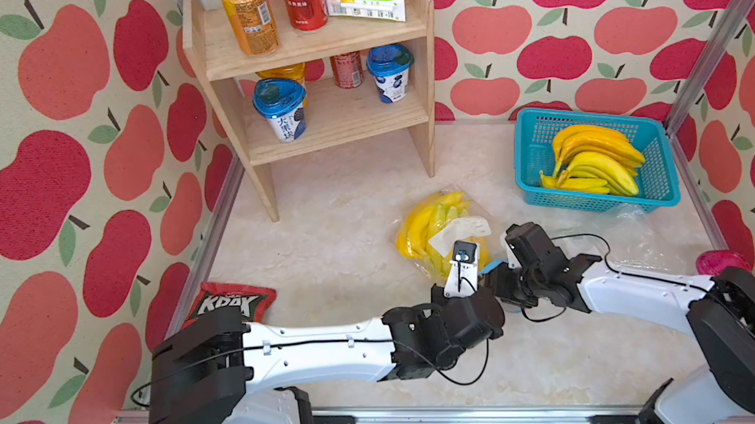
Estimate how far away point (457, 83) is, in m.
1.18
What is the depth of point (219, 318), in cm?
45.6
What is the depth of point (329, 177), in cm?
111.9
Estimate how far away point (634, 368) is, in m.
0.83
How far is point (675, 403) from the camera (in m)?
0.61
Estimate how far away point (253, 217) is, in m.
1.04
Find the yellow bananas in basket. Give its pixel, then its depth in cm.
(608, 179), 103.7 cm
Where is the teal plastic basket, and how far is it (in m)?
(591, 161), 1.041 m
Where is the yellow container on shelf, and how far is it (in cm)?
(296, 71), 89.2 cm
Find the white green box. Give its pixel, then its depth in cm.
(343, 0), 78.3 cm
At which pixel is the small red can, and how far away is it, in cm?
(347, 71), 96.1 cm
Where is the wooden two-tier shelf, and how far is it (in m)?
(344, 84), 0.988 m
